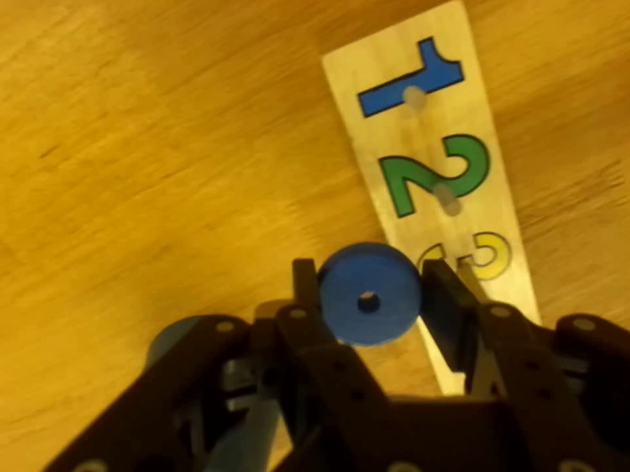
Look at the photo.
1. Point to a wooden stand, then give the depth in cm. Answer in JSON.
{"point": [426, 151], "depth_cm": 20.5}
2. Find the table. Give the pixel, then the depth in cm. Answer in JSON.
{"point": [98, 229], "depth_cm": 22.2}
